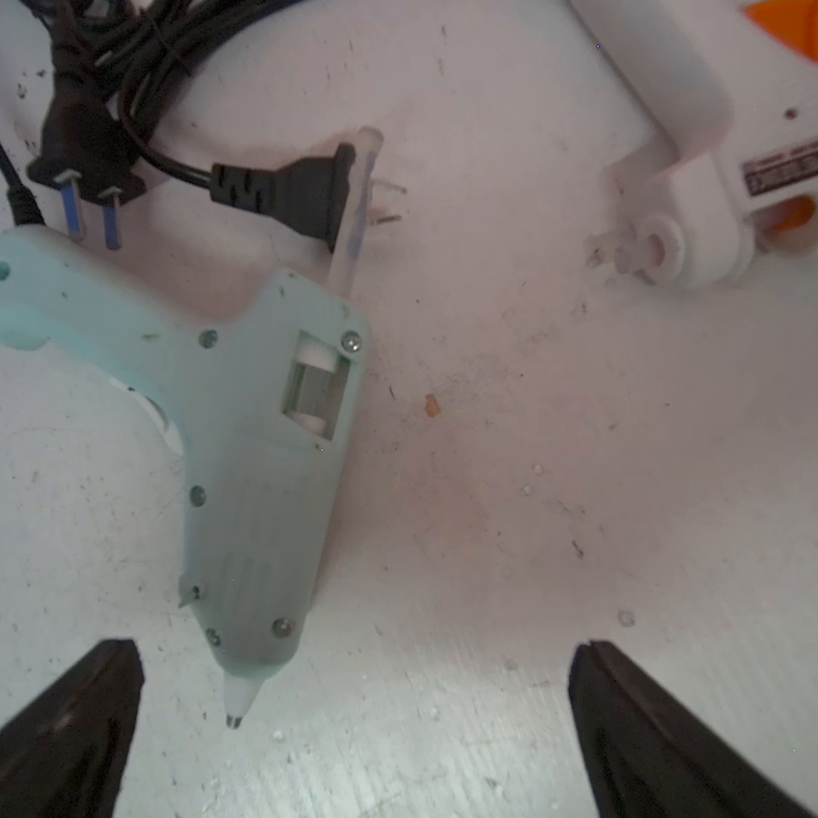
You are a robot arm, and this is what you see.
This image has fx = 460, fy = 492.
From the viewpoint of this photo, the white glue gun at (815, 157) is 11.6 cm away.
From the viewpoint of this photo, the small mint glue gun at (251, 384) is 12.6 cm away.
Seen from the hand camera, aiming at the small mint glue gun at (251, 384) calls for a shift up.
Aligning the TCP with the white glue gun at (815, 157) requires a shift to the right.
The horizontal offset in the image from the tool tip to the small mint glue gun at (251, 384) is 3.2 cm to the left.
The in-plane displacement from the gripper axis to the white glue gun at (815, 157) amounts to 11.3 cm to the right and 8.9 cm up.
